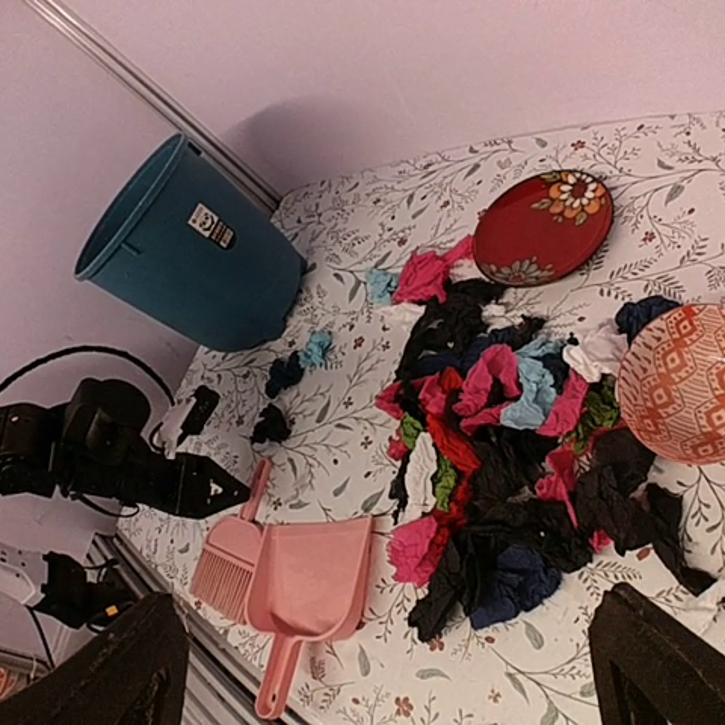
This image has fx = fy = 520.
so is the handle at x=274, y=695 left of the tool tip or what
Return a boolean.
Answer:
True
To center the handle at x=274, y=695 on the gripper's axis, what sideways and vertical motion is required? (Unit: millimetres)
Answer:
97 millimetres to the left, 350 millimetres down.
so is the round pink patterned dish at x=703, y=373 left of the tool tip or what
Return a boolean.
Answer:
False
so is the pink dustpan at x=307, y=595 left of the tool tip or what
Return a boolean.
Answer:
True
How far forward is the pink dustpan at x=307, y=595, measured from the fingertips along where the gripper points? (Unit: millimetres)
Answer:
261 millimetres.
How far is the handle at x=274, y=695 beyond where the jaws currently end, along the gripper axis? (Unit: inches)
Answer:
6.4 inches.
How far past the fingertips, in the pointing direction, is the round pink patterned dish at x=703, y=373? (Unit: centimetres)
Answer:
23.2 centimetres.
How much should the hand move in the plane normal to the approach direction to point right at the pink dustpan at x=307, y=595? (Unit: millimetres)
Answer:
73 millimetres to the left, 319 millimetres down.
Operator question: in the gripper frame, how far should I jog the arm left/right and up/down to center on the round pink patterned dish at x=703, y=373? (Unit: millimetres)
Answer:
238 millimetres to the right, 63 millimetres down.
